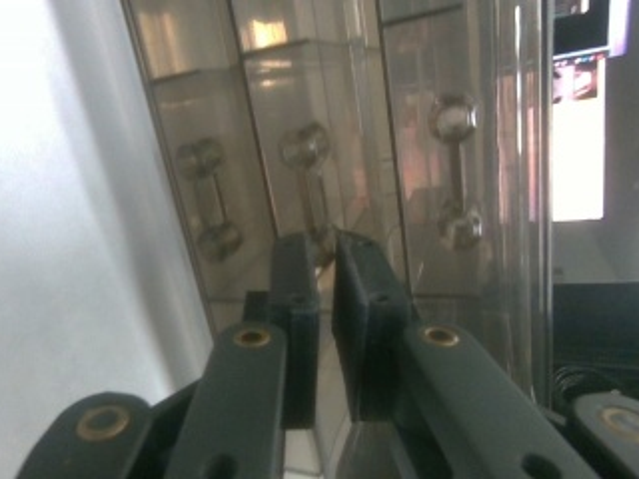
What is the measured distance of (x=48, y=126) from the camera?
96mm

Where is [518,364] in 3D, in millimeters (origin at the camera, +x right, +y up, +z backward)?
(45, -29, -103)

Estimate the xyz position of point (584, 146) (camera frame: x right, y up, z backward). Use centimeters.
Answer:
(91.4, 32.3, -157.9)

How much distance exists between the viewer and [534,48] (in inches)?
3.72

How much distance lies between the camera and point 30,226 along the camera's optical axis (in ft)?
0.301

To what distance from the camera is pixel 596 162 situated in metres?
1.596

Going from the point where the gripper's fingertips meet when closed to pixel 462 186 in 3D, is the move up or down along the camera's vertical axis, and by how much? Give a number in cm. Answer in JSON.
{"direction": "up", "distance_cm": 1.9}

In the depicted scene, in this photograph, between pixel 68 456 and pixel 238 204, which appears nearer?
pixel 68 456

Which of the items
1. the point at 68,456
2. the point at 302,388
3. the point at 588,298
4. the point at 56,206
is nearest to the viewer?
the point at 68,456

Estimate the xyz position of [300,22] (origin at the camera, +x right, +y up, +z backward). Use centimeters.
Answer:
(-0.5, 5.3, -10.6)

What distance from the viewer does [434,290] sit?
11.1 cm

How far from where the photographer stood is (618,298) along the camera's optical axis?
1.009 meters

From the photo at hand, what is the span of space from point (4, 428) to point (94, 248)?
0.044m

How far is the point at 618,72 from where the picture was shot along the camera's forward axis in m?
2.513

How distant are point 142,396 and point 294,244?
2.69 inches

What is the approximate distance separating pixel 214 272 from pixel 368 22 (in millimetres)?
85

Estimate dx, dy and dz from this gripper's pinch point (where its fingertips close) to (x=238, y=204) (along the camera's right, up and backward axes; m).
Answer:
(-0.023, 0.017, -0.013)

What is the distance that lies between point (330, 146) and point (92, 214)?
63mm

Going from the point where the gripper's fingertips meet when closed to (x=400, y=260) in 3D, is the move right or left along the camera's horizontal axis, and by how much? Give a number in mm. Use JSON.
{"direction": "right", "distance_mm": 19}

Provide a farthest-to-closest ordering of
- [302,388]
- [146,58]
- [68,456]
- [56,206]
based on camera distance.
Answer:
[146,58] > [56,206] > [302,388] > [68,456]

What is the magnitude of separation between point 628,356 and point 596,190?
2.872 feet

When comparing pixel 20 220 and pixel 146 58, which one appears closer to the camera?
pixel 20 220

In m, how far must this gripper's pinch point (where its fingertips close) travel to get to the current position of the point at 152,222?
0.053

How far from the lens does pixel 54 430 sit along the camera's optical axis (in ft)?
0.166

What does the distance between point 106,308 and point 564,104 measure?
5.704 ft

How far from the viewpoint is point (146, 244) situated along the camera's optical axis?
0.125m
